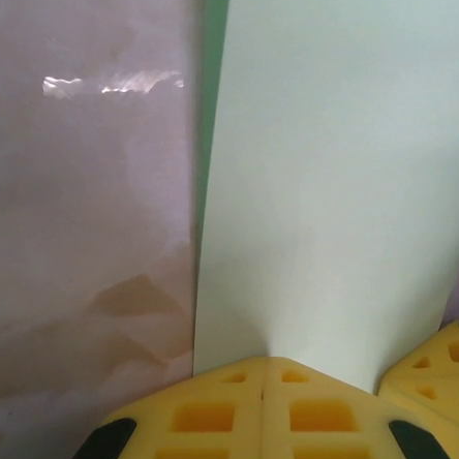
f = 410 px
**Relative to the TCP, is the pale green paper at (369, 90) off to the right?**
Yes

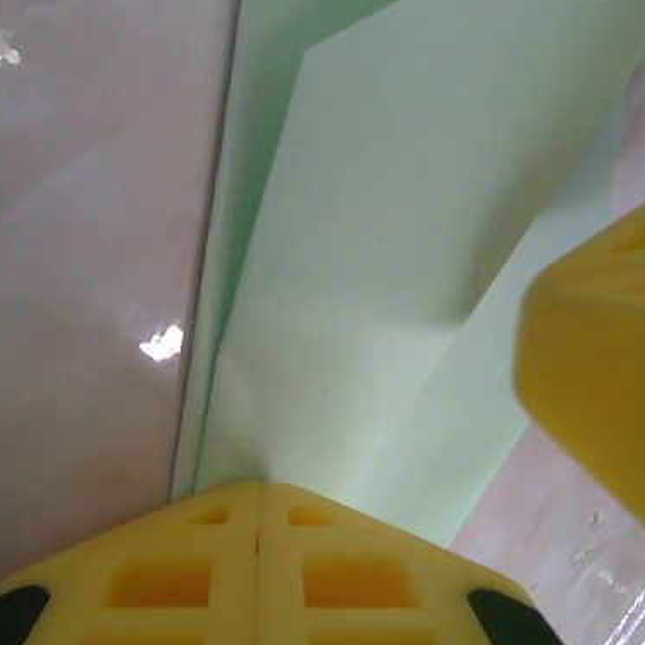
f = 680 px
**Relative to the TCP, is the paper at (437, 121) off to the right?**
Yes

